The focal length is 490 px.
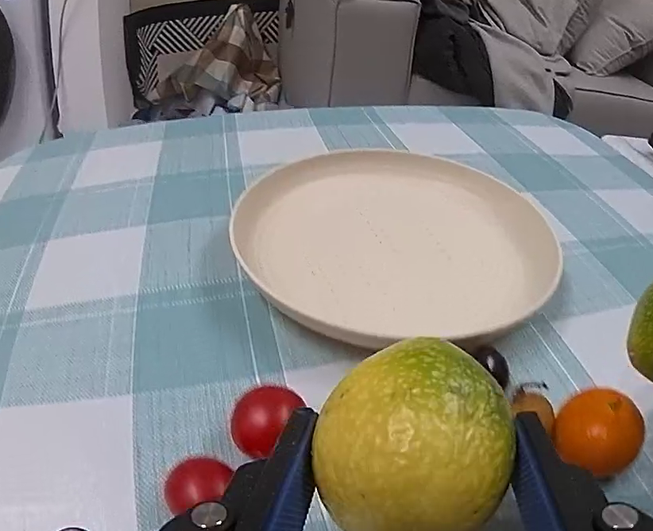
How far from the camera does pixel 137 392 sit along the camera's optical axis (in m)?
0.21

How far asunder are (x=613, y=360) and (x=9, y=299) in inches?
14.21

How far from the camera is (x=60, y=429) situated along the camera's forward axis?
0.19 metres

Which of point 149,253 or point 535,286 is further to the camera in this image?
point 149,253

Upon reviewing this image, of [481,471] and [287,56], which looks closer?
[481,471]

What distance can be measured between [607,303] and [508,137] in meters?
0.26

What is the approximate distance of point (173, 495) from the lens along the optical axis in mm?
150

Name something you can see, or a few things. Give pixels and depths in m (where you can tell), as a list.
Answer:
- cream plate [396, 246]: 0.302 m
- yellow-green citrus [414, 448]: 0.086 m
- dark plum [493, 365]
- blue-white checked cloth [31, 289]: 0.267 m
- small brownish fruit [535, 405]
- grey sofa [626, 106]: 1.163 m

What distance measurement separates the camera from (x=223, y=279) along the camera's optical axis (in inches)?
11.03

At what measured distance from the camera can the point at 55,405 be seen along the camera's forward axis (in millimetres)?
203

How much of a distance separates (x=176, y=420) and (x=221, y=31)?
1510mm

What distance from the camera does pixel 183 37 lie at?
145.3cm

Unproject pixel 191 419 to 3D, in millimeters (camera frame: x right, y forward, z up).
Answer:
(-62, 203, -66)

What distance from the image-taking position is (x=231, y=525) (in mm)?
75

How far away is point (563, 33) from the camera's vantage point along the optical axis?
1174mm

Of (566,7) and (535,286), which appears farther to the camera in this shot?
(566,7)

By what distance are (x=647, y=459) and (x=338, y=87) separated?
3.097 feet

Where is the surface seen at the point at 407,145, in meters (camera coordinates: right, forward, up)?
(0.073, 0.443, 0.113)
